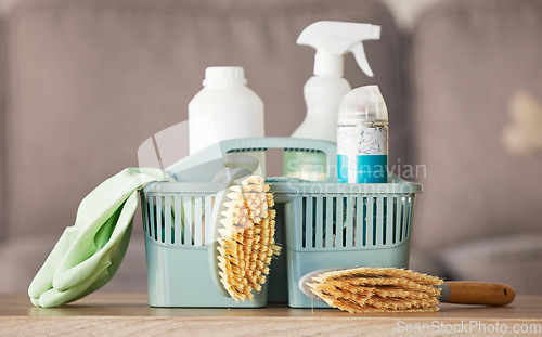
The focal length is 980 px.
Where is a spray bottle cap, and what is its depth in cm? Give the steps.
Pixel: (338, 44)
Edge pixels: (297, 43), (379, 37)
Span in pixels = √((379 - 297)² + (43 - 37)²) = 82 px
True span ≈ 11.1 cm
Depth = focal length × true span / span in pixels = 980 × 11.1 / 82 = 132.7 cm
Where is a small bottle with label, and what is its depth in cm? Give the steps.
Pixel: (362, 137)
Edge pixels: (361, 182), (363, 87)
Span in pixels = √((363 - 361)² + (182 - 87)²) = 95 px
True span ≈ 11.0 cm
Depth = focal length × true span / span in pixels = 980 × 11.0 / 95 = 113.5 cm
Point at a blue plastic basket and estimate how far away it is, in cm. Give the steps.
Pixel: (299, 231)
Edge pixels: (145, 248), (412, 211)
Span in pixels = √((412 - 145)² + (248 - 211)²) = 270 px
True span ≈ 31.5 cm
Depth = focal length × true span / span in pixels = 980 × 31.5 / 270 = 114.3 cm
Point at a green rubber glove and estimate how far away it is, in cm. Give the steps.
Pixel: (92, 241)
Edge pixels: (43, 307), (147, 168)
Span in pixels = √((147 - 43)² + (307 - 168)²) = 174 px
True span ≈ 20.7 cm
Depth = focal length × true span / span in pixels = 980 × 20.7 / 174 = 116.6 cm
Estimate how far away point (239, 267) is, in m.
1.08
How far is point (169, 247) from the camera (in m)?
1.15
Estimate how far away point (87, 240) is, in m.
1.17
